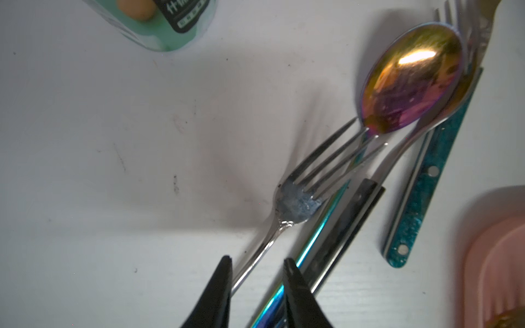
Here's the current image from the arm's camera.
**Question:** How far to the left or right of where the gripper is pointing is the teal-handled fork at (420, 184), in inches? No need to be exact.
**Answer:** right 4 in

**Question:** Closer to the TCP: the iridescent spoon at (411, 79) or the silver fork at (295, 199)?
**Answer:** the silver fork

**Question:** For this image, determine the depth of the teal-handled fork at (420, 184). I need it in inches. No need to be exact.
**Answer:** about 4 in

**Question:** Vertical misalignment, gripper frame, to the teal-handled fork at (420, 184): how much and which way, in inches? No need to be exact.
**Answer:** up 1 in

